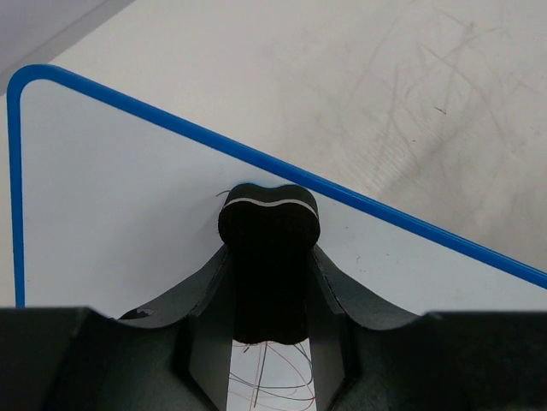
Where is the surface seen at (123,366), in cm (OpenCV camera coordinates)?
(-2.1, 2.1, 4.5)

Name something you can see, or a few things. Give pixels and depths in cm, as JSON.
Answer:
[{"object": "small black eraser", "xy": [269, 224], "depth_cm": 12.6}]

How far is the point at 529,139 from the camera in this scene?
0.336 metres

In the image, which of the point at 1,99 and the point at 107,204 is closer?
the point at 107,204

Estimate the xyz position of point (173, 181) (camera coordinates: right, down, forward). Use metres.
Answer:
(-0.049, -0.014, 0.158)

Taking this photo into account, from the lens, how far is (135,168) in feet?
0.519

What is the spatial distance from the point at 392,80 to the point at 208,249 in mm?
268

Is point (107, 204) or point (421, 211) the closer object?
point (107, 204)

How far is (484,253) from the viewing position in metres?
0.144

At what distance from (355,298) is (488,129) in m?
0.331

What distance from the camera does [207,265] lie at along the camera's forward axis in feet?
0.371

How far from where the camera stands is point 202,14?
32.8cm

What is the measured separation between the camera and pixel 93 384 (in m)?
0.038

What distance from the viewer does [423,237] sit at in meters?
0.145

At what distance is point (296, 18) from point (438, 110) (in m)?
0.171

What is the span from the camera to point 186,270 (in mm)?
177

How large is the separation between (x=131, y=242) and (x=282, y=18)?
0.905ft

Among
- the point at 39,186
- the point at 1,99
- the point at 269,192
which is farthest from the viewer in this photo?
the point at 1,99
